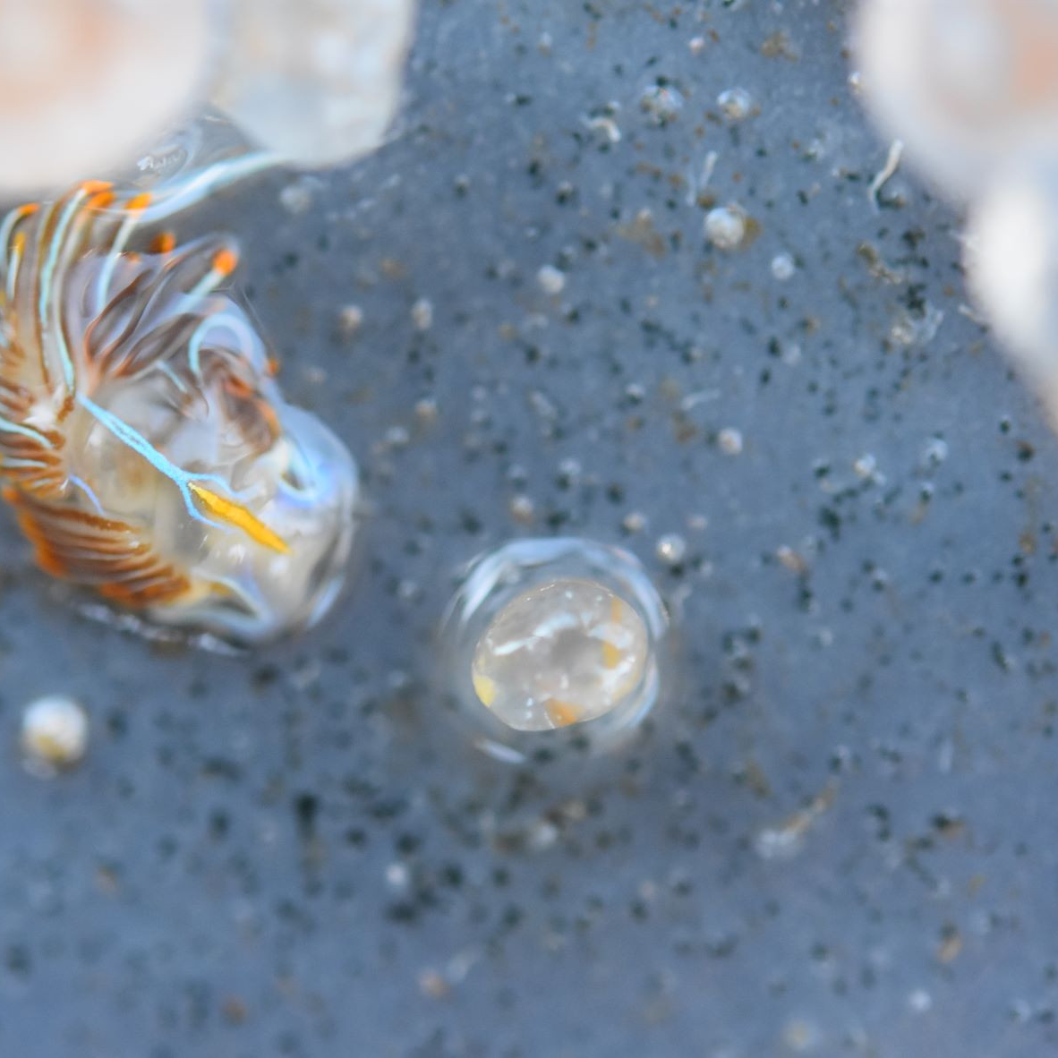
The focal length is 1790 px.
What is the depth value of the translucent organism seen at (148, 419)?
around 5.6 centimeters
Would the surface at (877, 601) be more than 3 centimeters from the camera in this shot?
yes
Find the distance between the surface at (530, 257) and the camera.
around 5.7 centimeters
What is the distance between the camera and the surface at (98, 21)?
around 5.3 centimeters
Work out how far the surface at (865, 6) is from the camera's viewpoint.
around 6.0 centimeters
